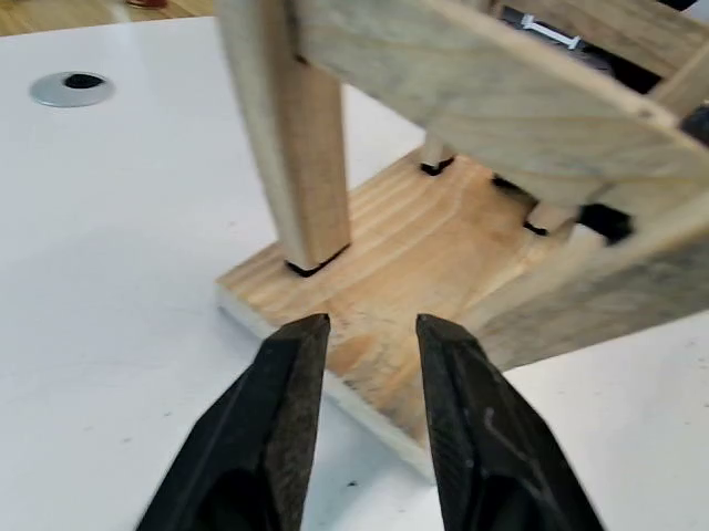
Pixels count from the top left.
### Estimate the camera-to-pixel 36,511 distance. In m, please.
0.115

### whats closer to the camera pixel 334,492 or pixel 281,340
pixel 281,340

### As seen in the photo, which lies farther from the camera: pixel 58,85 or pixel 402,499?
pixel 58,85

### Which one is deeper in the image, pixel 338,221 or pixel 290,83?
pixel 338,221

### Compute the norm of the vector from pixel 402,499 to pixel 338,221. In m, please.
0.125

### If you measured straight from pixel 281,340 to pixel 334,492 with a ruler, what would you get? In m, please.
0.096

